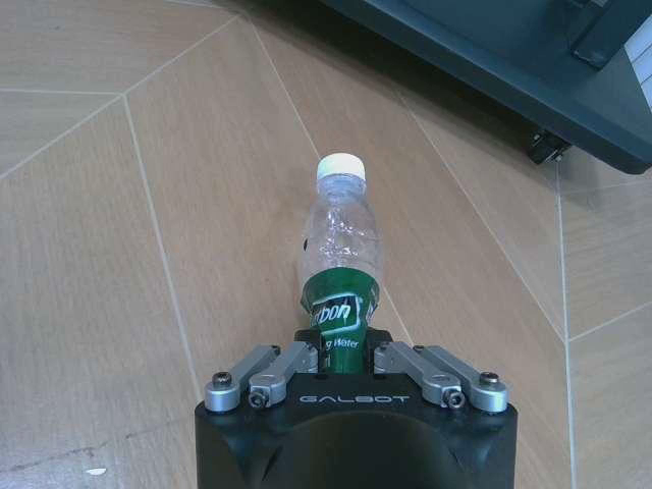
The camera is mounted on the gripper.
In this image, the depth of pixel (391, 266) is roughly 31.3 cm.
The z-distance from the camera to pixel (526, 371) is 30.7 cm.
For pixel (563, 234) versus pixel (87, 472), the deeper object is pixel (563, 234).
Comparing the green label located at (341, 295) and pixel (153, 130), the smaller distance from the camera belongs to the green label located at (341, 295).
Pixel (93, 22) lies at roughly 33.4 cm from the camera.
